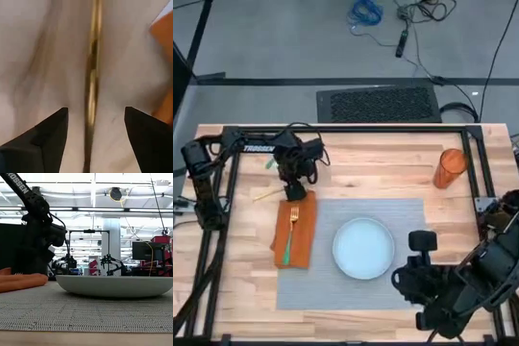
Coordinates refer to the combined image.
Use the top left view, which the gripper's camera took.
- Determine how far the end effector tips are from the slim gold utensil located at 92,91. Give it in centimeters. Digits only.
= 2.0
